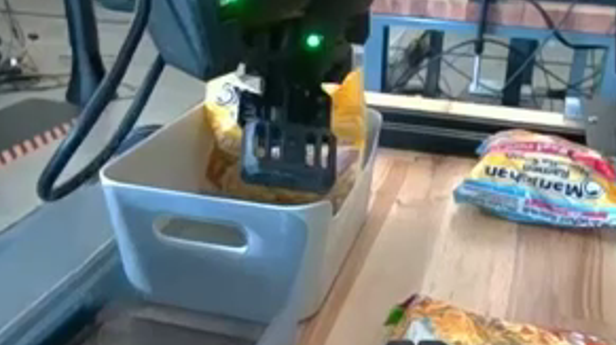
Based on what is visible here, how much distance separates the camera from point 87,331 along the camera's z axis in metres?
0.397

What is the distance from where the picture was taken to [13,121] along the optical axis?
11.276 ft

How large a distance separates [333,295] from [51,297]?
168 mm

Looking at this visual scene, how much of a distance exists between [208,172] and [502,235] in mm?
230

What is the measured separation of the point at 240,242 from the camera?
1.292 feet

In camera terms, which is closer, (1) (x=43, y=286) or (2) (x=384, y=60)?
(1) (x=43, y=286)

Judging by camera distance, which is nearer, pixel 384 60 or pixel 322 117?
pixel 322 117

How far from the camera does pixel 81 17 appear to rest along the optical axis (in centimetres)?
364.6

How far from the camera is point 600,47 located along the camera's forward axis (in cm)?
158.9

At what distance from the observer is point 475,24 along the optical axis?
1656mm

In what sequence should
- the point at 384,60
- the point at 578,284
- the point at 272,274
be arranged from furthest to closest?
the point at 384,60 > the point at 578,284 > the point at 272,274

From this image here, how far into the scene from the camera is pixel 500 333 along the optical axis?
0.345m

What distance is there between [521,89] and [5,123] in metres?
2.381

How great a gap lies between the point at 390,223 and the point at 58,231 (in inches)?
9.90

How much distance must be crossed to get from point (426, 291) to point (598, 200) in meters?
0.171

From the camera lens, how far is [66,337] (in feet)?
1.268

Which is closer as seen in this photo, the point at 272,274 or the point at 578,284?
the point at 272,274

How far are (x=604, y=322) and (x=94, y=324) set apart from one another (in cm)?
31.0

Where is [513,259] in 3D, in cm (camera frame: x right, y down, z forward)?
(15.0, 6.3, 48.5)

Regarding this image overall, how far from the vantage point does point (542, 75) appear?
2.866 metres

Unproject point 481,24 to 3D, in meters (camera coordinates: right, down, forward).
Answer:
(0.416, -0.348, 1.653)

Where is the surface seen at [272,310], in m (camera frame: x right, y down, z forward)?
(-0.020, 0.081, 0.398)

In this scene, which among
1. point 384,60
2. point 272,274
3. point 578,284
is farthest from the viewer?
point 384,60
